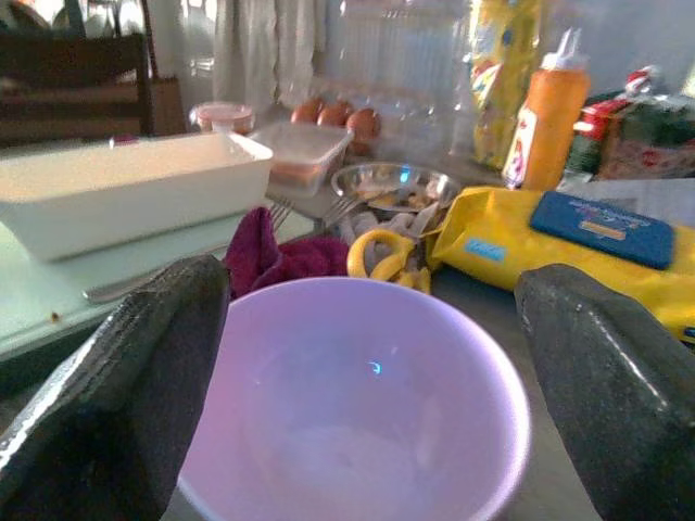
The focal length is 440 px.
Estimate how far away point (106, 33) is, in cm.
93.3
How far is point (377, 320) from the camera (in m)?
0.240
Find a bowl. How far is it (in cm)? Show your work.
Pixel: (414, 187)
Endpoints: (332, 187), (460, 187)
Apparent span = 460 - 332 = 128 px
Real span: about 13.8 cm
Distance = focal length * real span / apparent span = 440 * 13.8 / 128 = 47.4 cm
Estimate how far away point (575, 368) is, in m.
0.075
